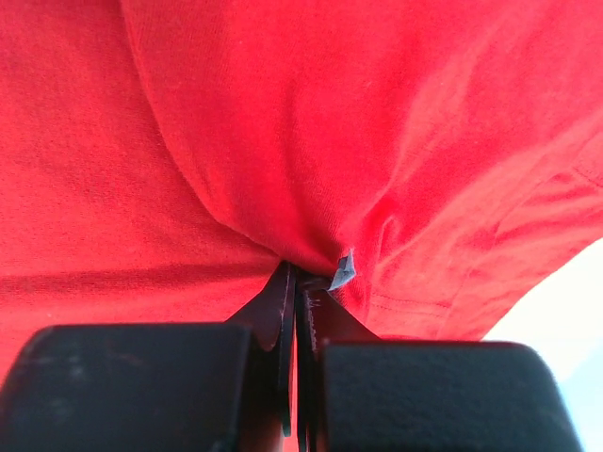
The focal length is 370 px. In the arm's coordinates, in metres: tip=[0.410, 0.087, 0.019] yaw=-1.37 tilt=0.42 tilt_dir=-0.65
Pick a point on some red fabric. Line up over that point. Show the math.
Red fabric: at (193, 143)
Where the gripper would land: (295, 269)
Offset right in the image ≈ -0.032 m
Offset up in the image ≈ 0.059 m
Image right, in the arm's axes = (cos(yaw), sin(yaw)) = (cos(-1.37), sin(-1.37)) = (0.199, -0.980)
Image up, in the arm's axes = (-sin(yaw), cos(yaw)) = (0.980, 0.199)
Move = offset right · image right + offset up · image up = -0.032 · (0.199, -0.980) + 0.059 · (0.980, 0.199) = (0.051, 0.043) m
Target = tip + move = (0.410, 0.087) + (0.051, 0.043) = (0.461, 0.130) m
Length of the move = √(0.051² + 0.043²) = 0.067 m
Lined up to begin with (within 0.02 m)? 0.067 ≥ 0.02, so no
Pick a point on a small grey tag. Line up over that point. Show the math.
Small grey tag: at (346, 272)
Where the gripper would land: (295, 269)
Offset right in the image ≈ 0.017 m
Offset up in the image ≈ 0.003 m
Image right, in the arm's axes = (cos(yaw), sin(yaw)) = (cos(-1.37), sin(-1.37)) = (0.199, -0.980)
Image up, in the arm's axes = (-sin(yaw), cos(yaw)) = (0.980, 0.199)
Move = offset right · image right + offset up · image up = 0.017 · (0.199, -0.980) + 0.003 · (0.980, 0.199) = (0.006, -0.016) m
Target = tip + move = (0.410, 0.087) + (0.006, -0.016) = (0.416, 0.071) m
Length of the move = √(0.006² + (-0.016)²) = 0.017 m
Lined up to begin with (within 0.02 m)? 0.017 < 0.02, so yes
